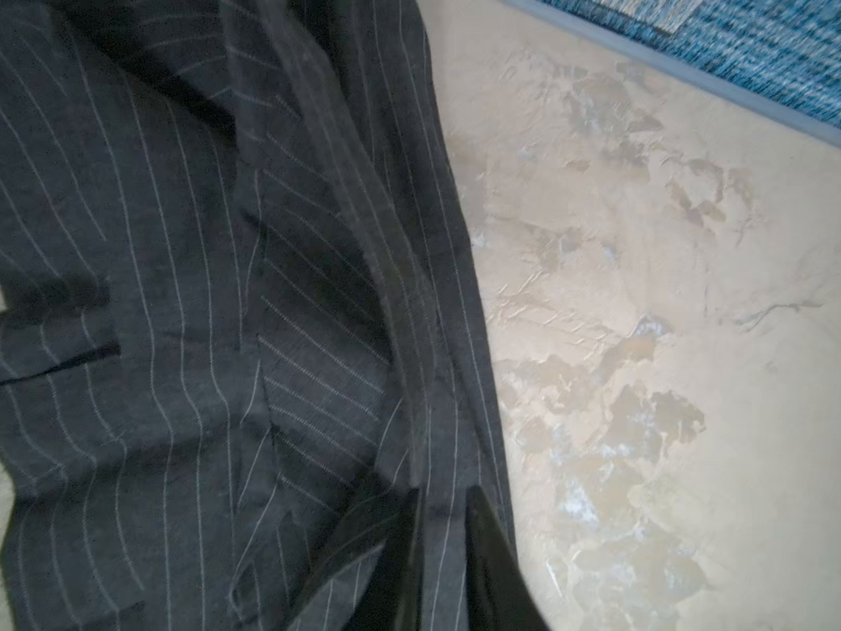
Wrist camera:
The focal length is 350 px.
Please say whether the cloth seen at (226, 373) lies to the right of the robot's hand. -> no
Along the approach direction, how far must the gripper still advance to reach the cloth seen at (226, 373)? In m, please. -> Along where the gripper points, the separation between its tips and the cloth seen at (226, 373) is 0.069 m.
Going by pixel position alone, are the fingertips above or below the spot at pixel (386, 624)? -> The fingertips appear above the spot at pixel (386, 624) in the photo.
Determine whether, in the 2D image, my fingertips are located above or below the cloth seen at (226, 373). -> In the 2D image, the fingertips are below the cloth seen at (226, 373).
